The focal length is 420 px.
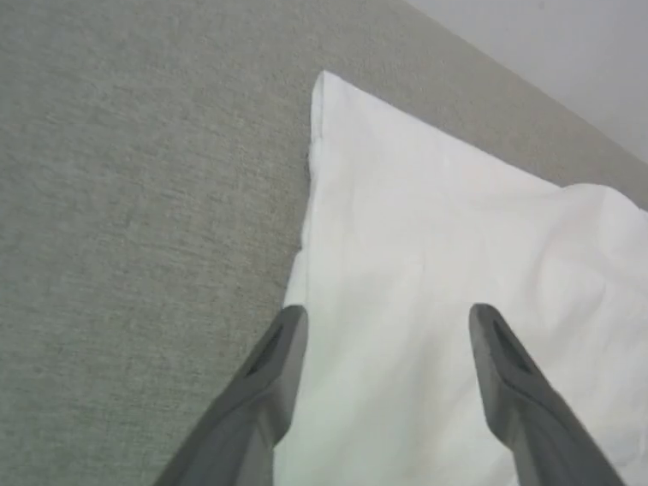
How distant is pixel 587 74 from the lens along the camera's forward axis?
57.3cm

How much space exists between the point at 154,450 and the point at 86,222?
0.260 ft

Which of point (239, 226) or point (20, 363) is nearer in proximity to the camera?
point (20, 363)

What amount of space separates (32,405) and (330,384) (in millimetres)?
88

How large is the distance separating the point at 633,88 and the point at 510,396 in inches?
28.38

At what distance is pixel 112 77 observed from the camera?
0.19 metres

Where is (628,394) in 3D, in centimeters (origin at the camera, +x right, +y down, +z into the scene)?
(16.7, 8.5, 20.3)

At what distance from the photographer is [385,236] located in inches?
7.29

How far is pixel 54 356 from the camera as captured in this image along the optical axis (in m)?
0.14

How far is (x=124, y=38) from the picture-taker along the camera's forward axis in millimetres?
202

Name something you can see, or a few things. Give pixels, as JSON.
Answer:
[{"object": "garment", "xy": [509, 302]}]

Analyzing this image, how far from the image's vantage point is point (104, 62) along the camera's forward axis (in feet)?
0.63

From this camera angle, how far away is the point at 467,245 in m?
0.20

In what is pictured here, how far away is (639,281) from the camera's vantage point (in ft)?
0.83

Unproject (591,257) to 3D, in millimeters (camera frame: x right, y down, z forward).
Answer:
(168, 9, 242)

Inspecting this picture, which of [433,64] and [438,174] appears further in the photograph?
[433,64]

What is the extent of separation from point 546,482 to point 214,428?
0.173ft

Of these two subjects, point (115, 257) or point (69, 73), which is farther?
point (69, 73)
